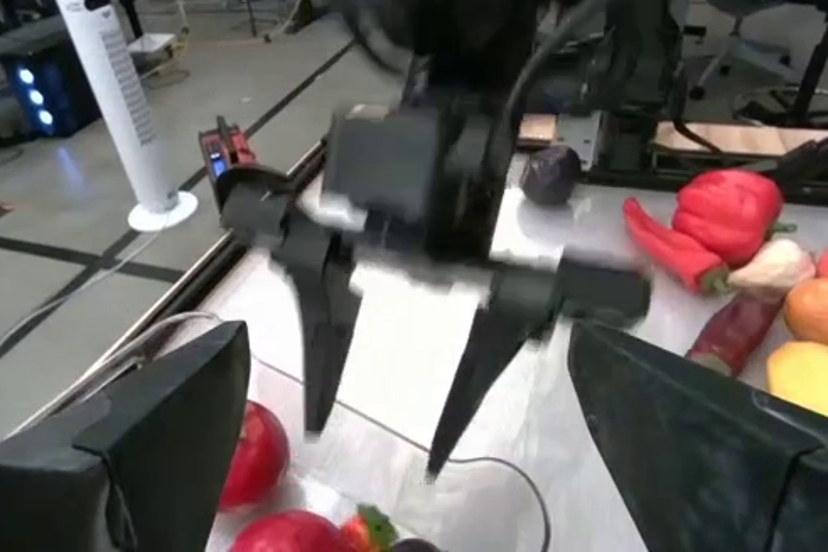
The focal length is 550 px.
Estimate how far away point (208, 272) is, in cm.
54.8
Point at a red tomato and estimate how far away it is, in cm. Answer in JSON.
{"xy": [262, 453], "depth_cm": 32.8}
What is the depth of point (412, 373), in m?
0.435
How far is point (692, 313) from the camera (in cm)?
45.1
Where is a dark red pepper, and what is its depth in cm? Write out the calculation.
Pixel: (678, 254)
Edge pixels: (624, 216), (724, 287)
Apparent span = sqrt((724 - 624)**2 + (287 - 216)**2) = 123 px
Physical span ~ 11.5 cm
Distance = focal length * physical span / apparent span = 550 * 11.5 / 123 = 51.4 cm
